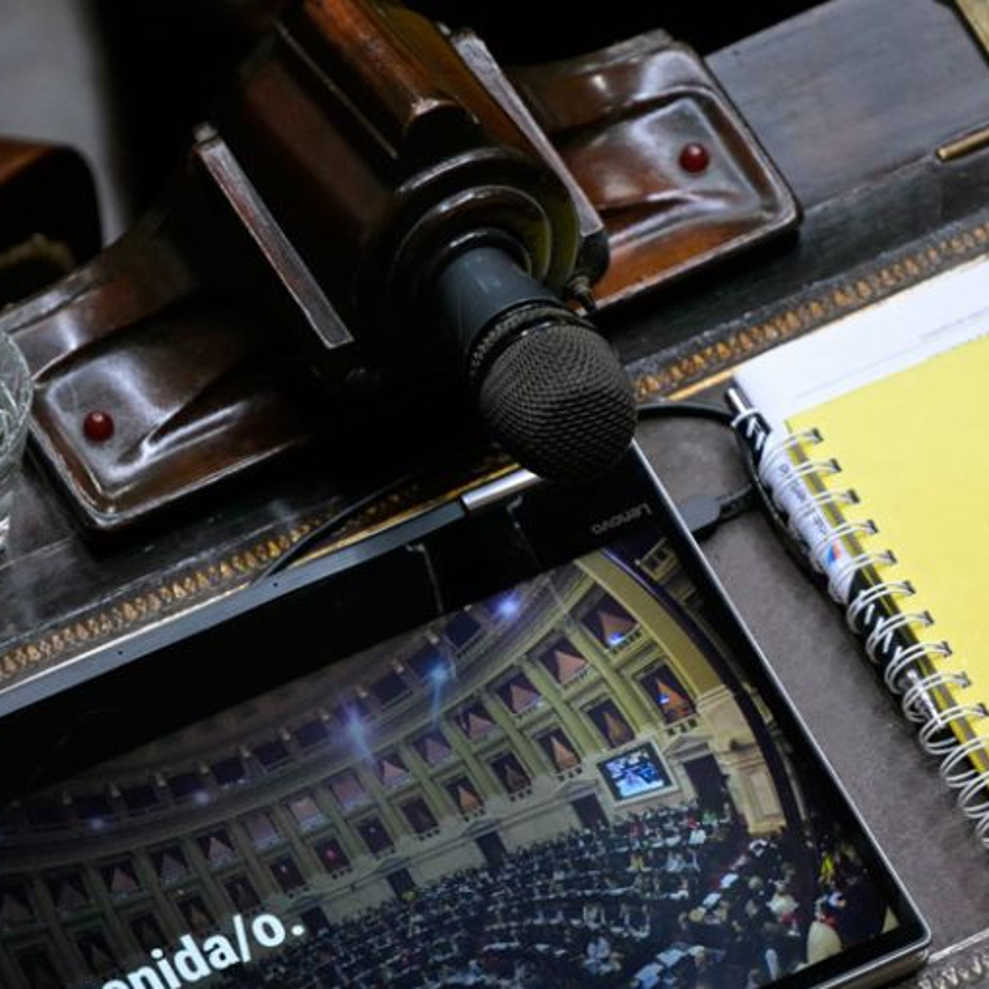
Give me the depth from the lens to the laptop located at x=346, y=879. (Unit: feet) 4.6 feet
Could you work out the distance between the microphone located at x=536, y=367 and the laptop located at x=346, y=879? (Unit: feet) 0.6 feet
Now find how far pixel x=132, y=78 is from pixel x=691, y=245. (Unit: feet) 1.5 feet
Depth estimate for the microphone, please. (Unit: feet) 4.3 feet
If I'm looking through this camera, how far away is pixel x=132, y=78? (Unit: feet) 6.0 feet
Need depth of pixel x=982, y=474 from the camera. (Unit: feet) 4.7 feet
